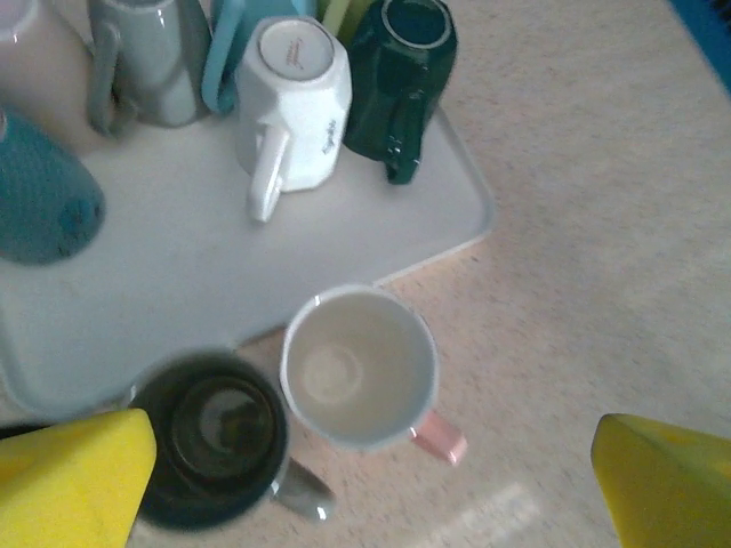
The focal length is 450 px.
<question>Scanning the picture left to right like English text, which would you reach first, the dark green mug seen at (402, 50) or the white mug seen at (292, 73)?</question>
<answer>The white mug.</answer>
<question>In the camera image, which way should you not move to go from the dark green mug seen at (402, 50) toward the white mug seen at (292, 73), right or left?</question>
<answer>Right.</answer>
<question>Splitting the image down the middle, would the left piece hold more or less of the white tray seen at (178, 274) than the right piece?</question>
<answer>More.</answer>
